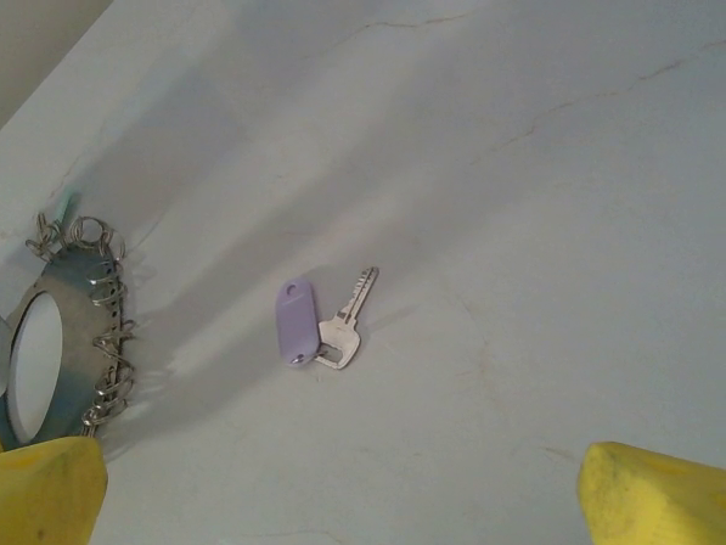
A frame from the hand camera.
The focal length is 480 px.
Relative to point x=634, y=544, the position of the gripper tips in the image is higher.
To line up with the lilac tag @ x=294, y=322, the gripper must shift left.
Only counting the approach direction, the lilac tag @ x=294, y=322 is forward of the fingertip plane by 0.133 m.
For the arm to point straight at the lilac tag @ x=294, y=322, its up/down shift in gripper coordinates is 0.046 m down.
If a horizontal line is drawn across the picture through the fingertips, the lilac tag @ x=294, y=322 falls above it.
